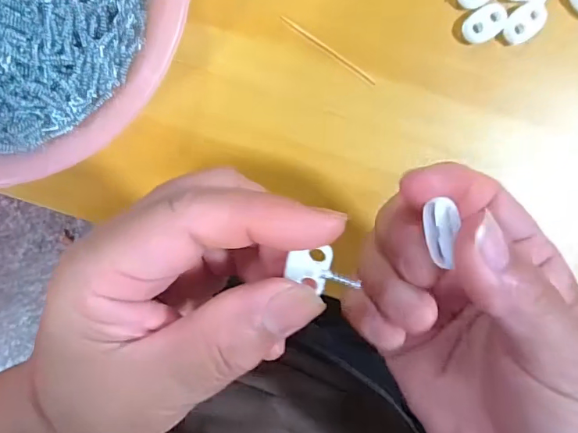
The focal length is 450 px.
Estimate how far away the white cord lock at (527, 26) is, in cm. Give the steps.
Opposite edges: (544, 2), (506, 43)
True size ≈ 2.8 cm
Size in the image = √((544 − 506)² + (43 − 2)²) = 56 px
Depth = focal length × true size / size in the image = 450 × 2.8 / 56 = 22.5 cm
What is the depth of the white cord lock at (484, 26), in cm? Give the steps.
Opposite edges: (462, 37), (506, 10)
True size ≈ 2.6 cm
Size in the image = √((506 − 462)² + (37 − 10)²) = 52 px
Depth = focal length × true size / size in the image = 450 × 2.6 / 52 = 22.5 cm
